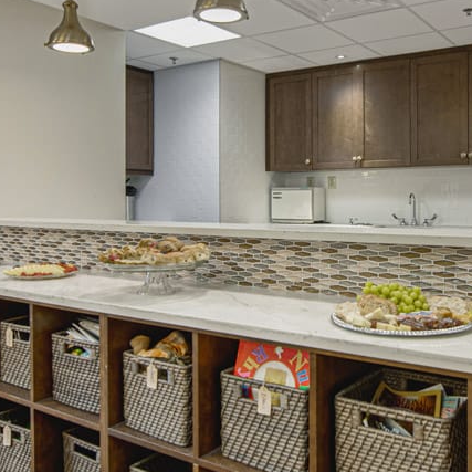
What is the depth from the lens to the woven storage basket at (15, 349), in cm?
225.6
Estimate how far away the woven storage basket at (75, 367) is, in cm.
204.3
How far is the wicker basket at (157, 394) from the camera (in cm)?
178.5
